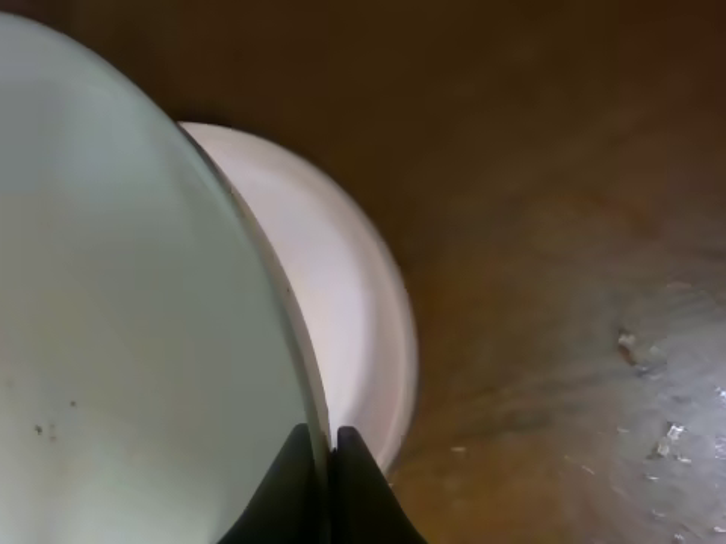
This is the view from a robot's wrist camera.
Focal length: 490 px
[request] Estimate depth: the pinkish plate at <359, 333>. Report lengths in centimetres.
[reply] 20.8 centimetres
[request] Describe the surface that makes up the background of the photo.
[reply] It is a brown, somewhat shiny surface with small bits of debris on it.
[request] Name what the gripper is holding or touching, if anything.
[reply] The rim of the pale round dish
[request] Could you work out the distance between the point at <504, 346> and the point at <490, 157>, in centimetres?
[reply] 7.6 centimetres
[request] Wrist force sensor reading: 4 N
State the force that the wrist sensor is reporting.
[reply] The wrist sensor is reporting a force of 4 N.
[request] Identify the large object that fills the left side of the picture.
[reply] It is a pale, round dish that looks like a plate or shallow bowl.
